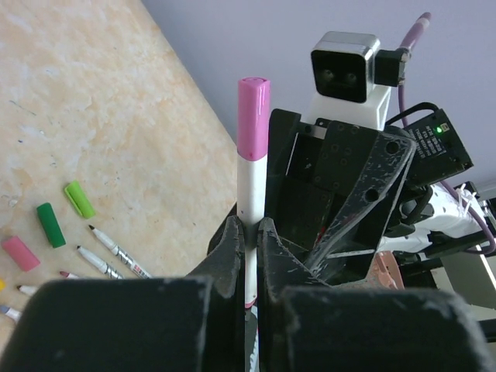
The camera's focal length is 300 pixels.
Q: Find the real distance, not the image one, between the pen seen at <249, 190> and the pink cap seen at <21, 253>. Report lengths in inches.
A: Around 9.2 in.
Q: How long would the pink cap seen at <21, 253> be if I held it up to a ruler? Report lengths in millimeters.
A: Around 31 mm.
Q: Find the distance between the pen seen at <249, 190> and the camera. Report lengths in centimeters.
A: Around 12.7 cm.
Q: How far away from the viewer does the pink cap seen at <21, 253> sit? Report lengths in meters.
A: Around 0.250 m.
